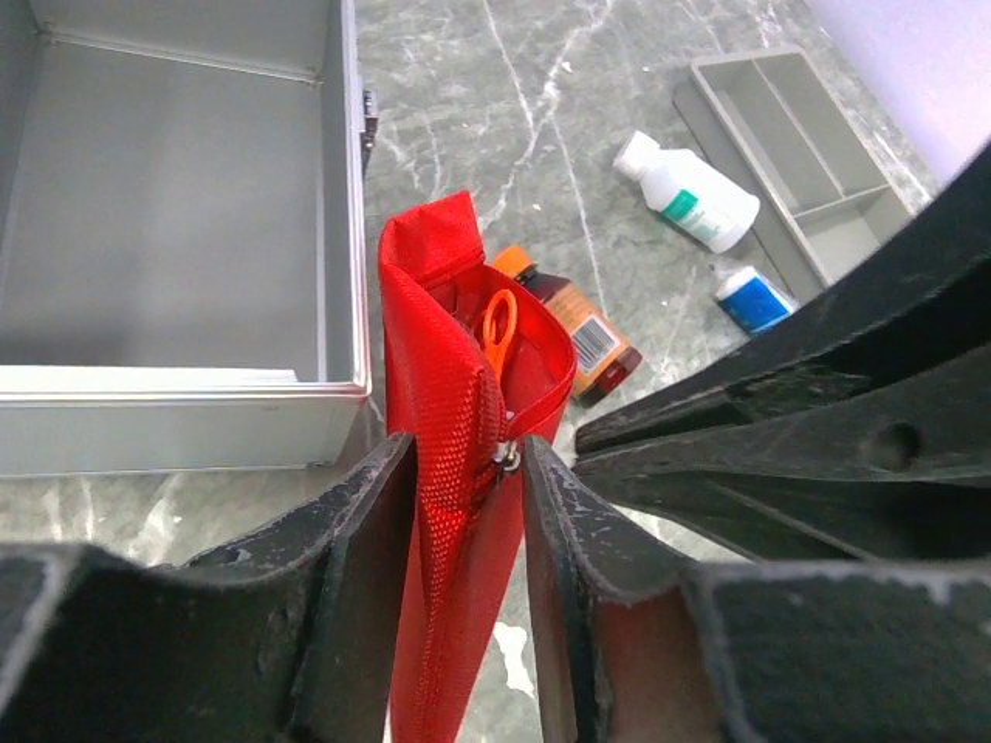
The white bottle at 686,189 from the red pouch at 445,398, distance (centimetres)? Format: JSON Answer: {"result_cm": 33}
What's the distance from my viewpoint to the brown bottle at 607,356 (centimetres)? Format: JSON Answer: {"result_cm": 33}
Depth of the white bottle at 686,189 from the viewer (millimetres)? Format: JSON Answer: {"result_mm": 407}
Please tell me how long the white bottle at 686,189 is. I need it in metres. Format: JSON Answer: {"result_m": 0.10}
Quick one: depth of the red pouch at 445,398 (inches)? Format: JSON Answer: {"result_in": 6}
